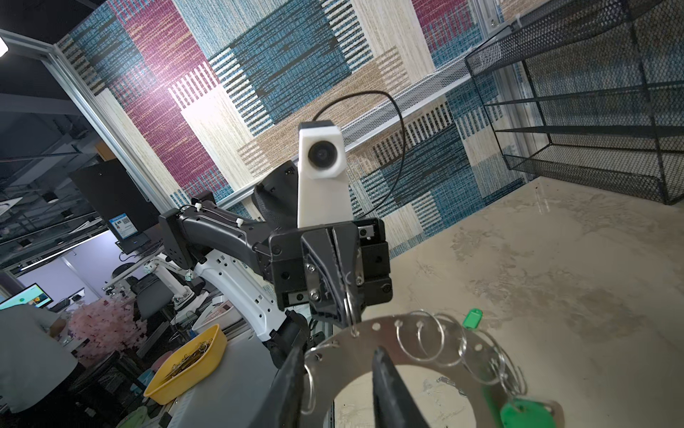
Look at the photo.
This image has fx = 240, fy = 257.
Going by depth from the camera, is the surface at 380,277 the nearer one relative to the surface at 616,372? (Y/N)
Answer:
Y
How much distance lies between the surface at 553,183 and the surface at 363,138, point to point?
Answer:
52.0cm
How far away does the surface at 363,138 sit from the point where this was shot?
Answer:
65.7cm
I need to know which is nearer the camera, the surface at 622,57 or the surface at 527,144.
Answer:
the surface at 622,57
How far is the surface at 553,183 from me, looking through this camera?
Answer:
64.0cm
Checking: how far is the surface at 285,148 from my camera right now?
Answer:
71.6cm
